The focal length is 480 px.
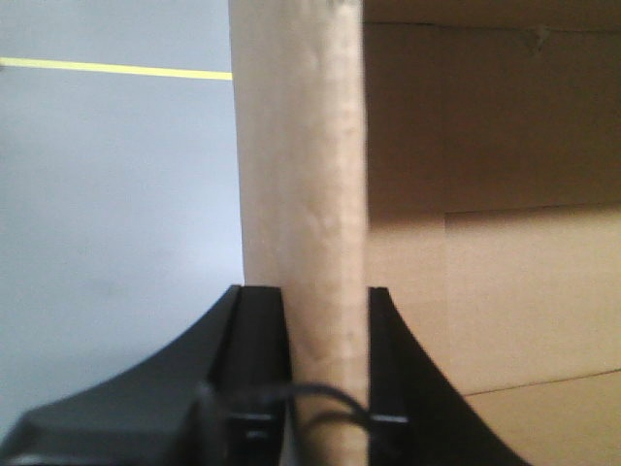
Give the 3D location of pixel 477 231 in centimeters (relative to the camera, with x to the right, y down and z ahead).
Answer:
(12.4, 1.4, 33.3)

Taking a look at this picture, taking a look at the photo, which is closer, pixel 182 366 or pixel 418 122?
pixel 182 366

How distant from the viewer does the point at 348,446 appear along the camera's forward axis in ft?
0.240

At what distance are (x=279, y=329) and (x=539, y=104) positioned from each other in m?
0.326

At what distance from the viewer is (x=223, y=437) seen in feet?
0.225

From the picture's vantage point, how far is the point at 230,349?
86mm

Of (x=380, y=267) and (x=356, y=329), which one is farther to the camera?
(x=380, y=267)

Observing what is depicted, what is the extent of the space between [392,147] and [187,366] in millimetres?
273

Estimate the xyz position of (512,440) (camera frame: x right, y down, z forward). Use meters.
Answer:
(0.126, 0.135, 0.283)

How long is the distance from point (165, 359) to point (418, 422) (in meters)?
0.040

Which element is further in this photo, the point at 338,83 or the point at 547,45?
the point at 547,45

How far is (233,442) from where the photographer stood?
7.0cm

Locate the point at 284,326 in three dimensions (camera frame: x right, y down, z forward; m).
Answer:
(-0.003, 0.023, 0.095)

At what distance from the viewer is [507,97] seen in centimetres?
34.0

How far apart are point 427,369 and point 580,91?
36.1 cm

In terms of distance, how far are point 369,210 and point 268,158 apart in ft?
0.734

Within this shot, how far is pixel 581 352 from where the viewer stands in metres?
0.356

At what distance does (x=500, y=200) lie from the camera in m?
0.341

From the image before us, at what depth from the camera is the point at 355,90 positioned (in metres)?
0.074

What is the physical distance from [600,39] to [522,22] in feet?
0.270

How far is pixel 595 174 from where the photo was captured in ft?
1.214
